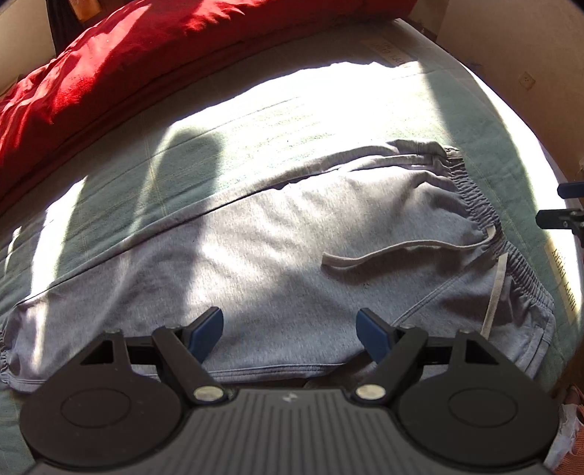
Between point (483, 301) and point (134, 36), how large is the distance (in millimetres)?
793

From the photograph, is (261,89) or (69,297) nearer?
(69,297)

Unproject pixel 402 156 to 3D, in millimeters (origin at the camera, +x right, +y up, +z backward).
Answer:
(160, 118, -369)

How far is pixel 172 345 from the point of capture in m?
0.083

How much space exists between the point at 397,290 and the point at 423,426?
279mm

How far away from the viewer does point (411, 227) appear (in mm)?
334

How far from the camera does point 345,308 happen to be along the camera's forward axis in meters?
0.296

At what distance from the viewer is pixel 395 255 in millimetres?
320

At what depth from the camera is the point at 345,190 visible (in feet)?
1.138

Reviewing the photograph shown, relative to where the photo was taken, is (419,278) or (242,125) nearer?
(419,278)

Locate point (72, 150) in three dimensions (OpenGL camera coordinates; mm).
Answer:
(-462, 191, -429)

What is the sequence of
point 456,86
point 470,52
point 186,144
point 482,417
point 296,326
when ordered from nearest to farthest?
point 482,417
point 296,326
point 186,144
point 456,86
point 470,52

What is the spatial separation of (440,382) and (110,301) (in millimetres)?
394

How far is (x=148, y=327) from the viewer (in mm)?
304

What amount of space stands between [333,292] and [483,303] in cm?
20.0

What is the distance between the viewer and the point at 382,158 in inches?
14.50

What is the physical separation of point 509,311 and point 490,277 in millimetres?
66

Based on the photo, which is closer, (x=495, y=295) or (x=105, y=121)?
(x=495, y=295)

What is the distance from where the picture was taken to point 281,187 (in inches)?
14.26

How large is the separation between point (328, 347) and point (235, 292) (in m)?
0.125

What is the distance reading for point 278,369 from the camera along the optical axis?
0.880 ft

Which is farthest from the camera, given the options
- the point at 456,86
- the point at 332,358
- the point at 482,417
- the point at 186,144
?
the point at 456,86

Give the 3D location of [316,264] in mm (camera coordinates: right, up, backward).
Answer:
(28, -31, -324)
